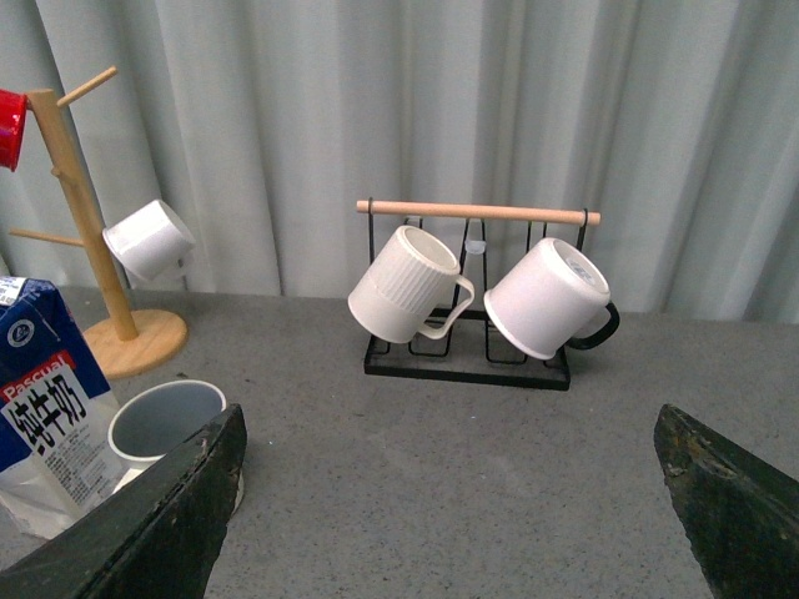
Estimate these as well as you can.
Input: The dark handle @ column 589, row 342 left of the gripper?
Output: no
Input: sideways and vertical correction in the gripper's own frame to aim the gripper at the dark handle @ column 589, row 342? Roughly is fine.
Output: 19 cm right, 22 cm down
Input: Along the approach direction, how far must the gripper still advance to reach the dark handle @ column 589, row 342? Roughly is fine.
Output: 35 cm
